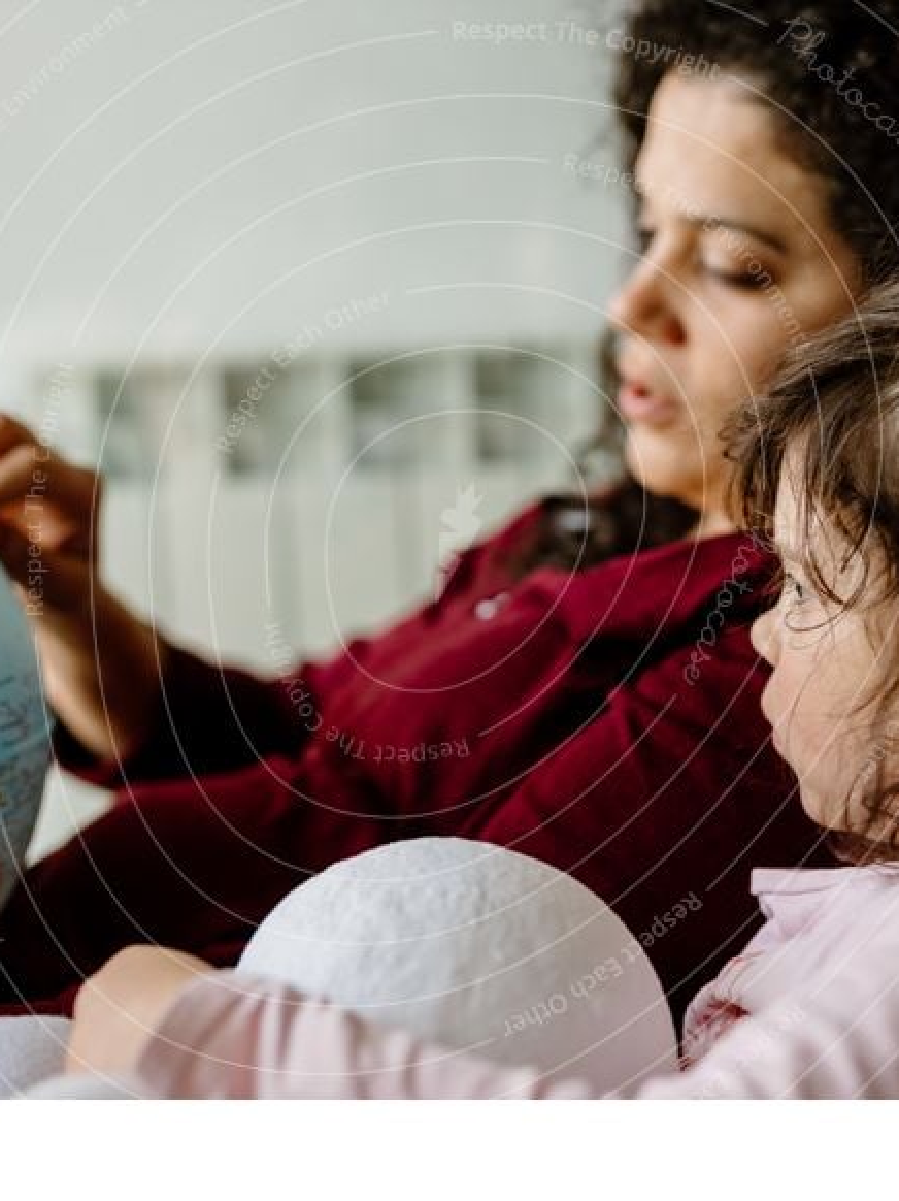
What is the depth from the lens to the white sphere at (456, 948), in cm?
45.5
